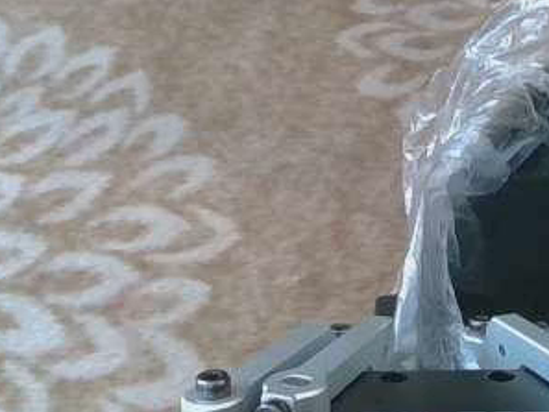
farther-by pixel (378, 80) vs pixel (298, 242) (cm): 7
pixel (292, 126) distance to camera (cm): 54
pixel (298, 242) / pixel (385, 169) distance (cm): 9
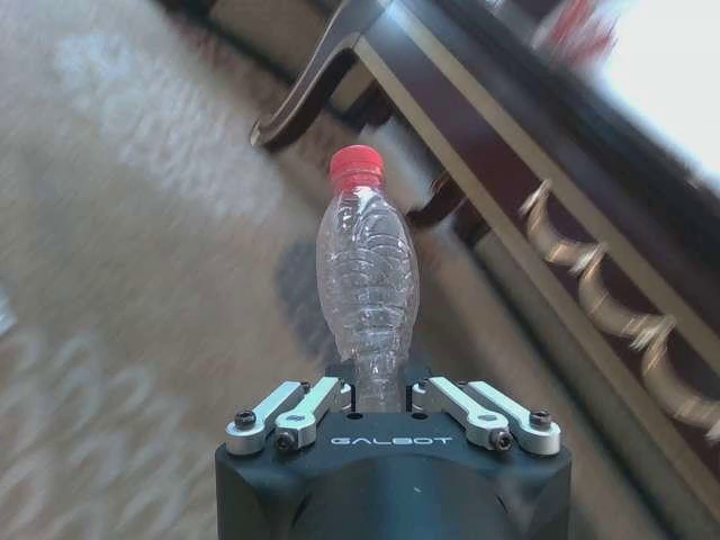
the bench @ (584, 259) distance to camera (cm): 54
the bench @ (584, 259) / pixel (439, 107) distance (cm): 35
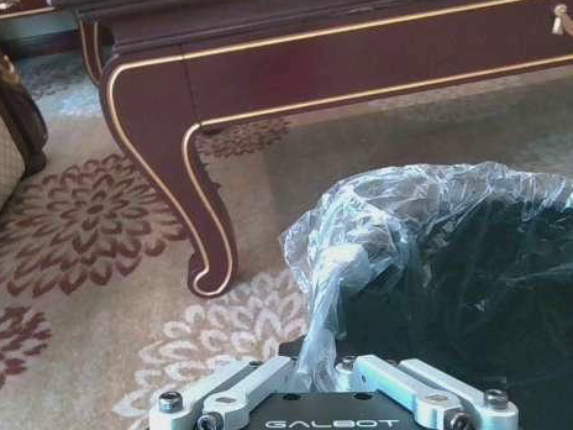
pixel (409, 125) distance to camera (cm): 127
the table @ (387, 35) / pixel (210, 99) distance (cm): 24
